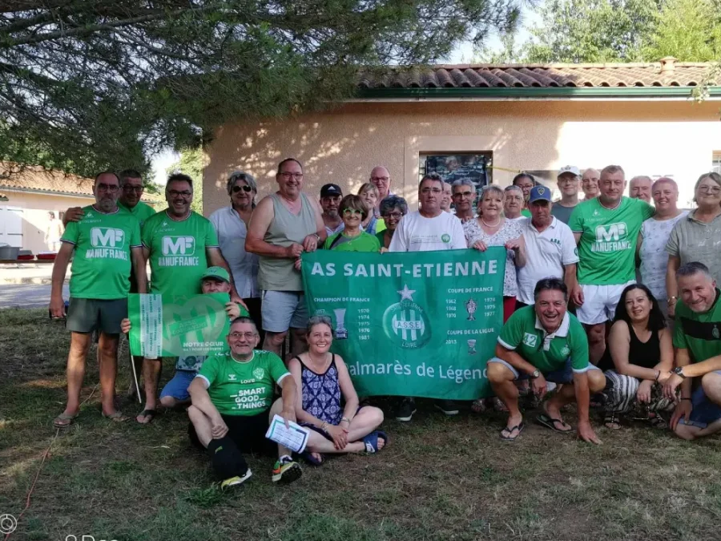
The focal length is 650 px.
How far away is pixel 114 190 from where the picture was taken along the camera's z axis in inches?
199

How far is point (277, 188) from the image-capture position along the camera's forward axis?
9.62 m

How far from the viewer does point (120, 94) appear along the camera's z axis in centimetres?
504

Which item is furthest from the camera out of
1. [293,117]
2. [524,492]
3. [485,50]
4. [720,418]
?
[293,117]

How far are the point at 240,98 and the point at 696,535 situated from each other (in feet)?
13.5

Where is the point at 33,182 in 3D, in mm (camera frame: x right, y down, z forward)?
(-2709, -730, 5452)

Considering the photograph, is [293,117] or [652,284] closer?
[652,284]

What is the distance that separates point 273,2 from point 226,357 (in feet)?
9.02

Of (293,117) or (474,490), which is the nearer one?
(474,490)

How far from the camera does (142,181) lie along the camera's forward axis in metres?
5.50

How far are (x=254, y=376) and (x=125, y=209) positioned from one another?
6.56 ft

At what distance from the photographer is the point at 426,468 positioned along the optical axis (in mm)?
4179

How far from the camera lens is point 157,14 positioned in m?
5.00

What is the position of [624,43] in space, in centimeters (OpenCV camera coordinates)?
(1125, -966, 2749)

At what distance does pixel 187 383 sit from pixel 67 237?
145 cm

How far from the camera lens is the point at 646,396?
473 cm

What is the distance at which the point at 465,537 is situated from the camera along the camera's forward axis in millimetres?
3237

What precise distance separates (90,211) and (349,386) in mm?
2444

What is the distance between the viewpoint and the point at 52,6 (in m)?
4.79

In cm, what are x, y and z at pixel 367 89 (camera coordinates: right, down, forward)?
(10, -252, 906)

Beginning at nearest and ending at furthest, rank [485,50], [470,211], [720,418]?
[720,418] < [470,211] < [485,50]

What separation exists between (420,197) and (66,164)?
2832 mm

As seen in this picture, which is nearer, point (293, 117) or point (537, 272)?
point (537, 272)
